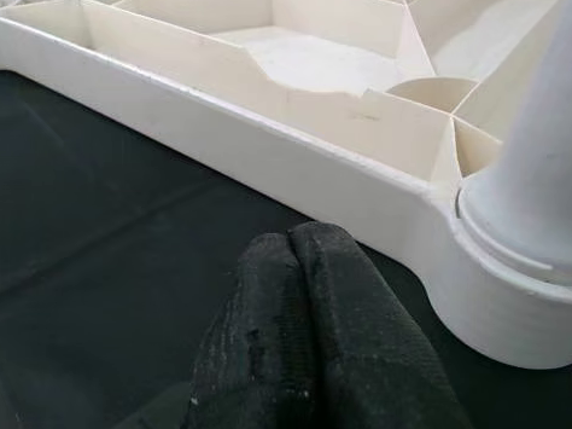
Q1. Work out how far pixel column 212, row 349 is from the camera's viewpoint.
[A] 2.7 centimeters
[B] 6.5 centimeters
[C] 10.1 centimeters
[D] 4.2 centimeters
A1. B

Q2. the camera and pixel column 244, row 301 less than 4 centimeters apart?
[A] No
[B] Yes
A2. A

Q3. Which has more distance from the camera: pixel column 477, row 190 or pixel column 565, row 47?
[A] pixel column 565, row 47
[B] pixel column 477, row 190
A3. B

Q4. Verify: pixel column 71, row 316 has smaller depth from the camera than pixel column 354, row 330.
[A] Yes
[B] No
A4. B

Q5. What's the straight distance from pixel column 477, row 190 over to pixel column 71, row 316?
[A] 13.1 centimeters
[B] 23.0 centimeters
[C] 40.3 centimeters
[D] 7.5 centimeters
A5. A

